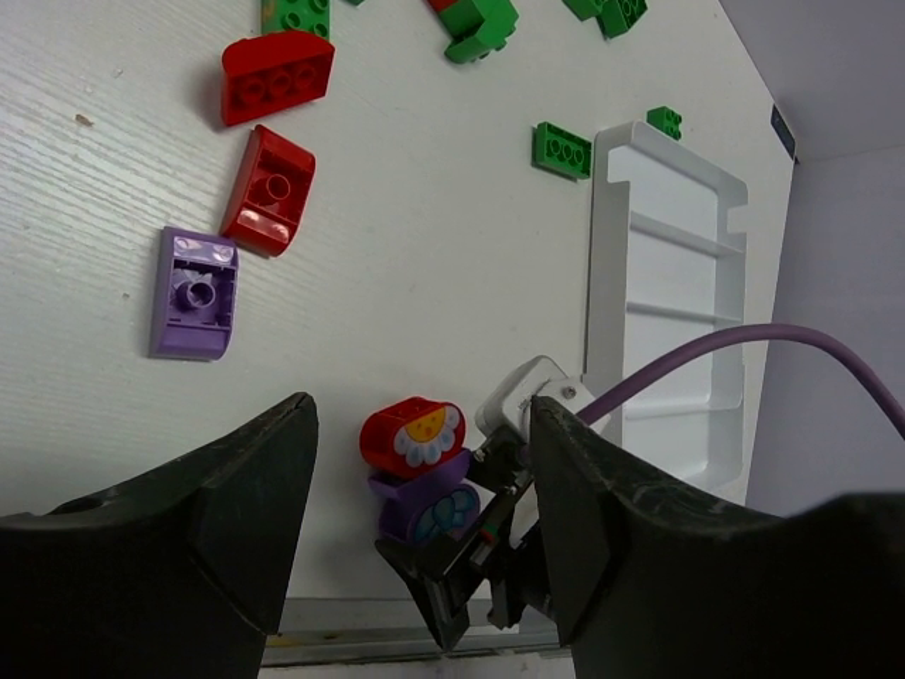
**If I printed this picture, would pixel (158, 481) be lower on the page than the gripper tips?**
yes

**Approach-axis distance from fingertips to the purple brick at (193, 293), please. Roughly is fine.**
11 centimeters

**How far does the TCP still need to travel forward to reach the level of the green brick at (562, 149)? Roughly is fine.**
33 centimeters

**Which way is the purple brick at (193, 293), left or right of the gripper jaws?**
left

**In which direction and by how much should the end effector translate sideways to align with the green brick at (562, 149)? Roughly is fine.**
right by 10 centimeters

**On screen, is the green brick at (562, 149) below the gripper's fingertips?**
no

